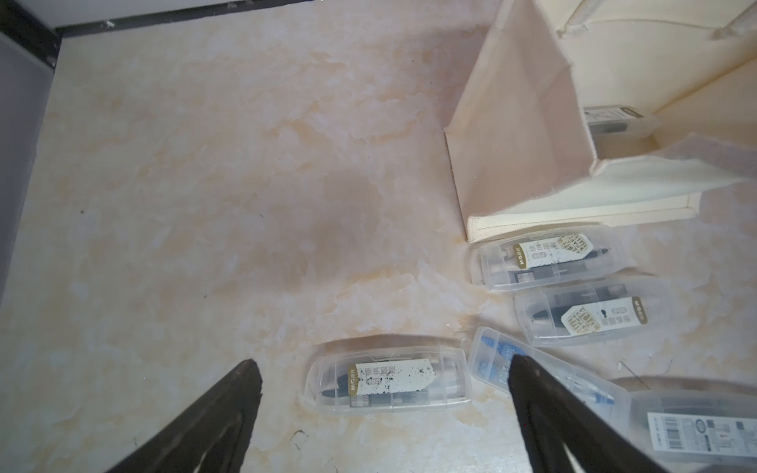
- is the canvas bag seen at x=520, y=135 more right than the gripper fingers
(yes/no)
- yes
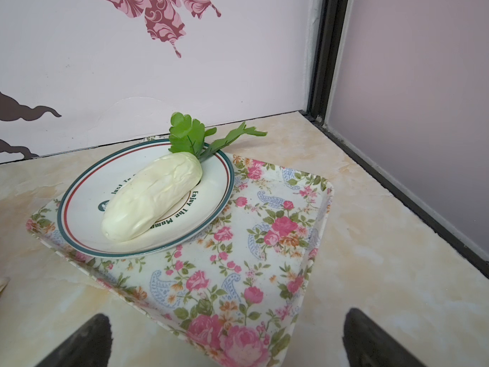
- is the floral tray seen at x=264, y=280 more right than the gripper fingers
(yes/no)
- yes
